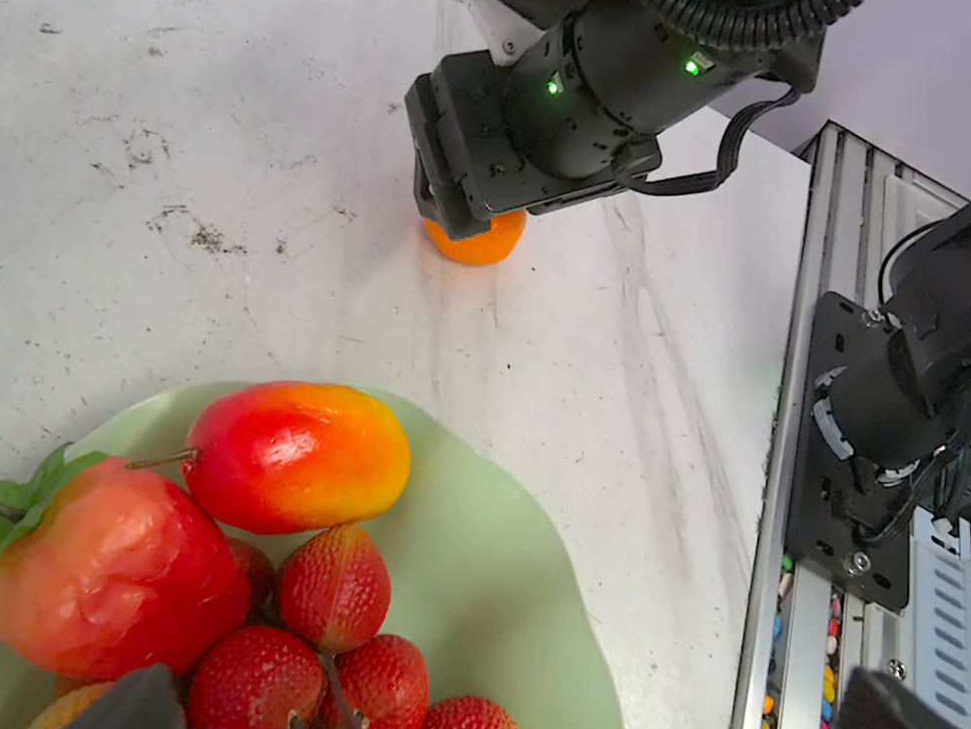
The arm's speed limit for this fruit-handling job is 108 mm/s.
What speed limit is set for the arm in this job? The arm's speed limit is 108 mm/s.
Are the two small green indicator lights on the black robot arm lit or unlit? The two green indicator lights are lit.
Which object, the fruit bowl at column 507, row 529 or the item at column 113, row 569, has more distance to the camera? The fruit bowl.
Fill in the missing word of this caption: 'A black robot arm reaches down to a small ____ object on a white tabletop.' Orange
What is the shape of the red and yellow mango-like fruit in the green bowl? Oval
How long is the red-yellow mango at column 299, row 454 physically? Around 7.3 cm.
